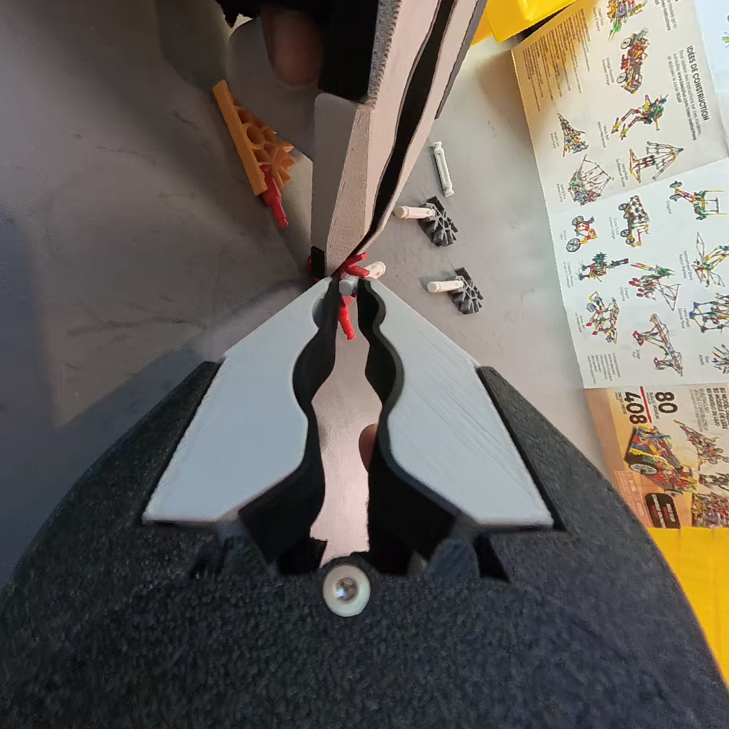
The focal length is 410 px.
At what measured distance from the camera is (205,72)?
0.128 meters

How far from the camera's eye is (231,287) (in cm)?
12.9

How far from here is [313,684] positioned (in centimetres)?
4.7

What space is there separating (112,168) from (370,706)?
125 millimetres

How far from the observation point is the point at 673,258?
0.377 metres

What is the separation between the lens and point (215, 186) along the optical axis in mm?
128

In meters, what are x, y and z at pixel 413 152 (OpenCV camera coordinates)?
(0.017, -0.075, 0.138)

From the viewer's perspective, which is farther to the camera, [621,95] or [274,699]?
[621,95]

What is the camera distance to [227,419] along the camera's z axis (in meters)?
0.081

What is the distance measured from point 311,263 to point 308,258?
11 millimetres

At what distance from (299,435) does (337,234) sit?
7.8 cm

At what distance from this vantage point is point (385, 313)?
114 millimetres

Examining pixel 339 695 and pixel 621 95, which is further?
pixel 621 95

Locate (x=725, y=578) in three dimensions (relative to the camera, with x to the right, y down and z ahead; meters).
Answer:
(0.286, 0.167, 0.363)

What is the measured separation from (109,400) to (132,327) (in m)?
0.019

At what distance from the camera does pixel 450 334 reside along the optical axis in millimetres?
239

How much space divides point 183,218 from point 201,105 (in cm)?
4.2

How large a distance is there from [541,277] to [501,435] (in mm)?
351

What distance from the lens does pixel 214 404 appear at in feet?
0.277

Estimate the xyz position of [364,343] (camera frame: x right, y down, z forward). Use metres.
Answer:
(-0.001, -0.010, 0.178)
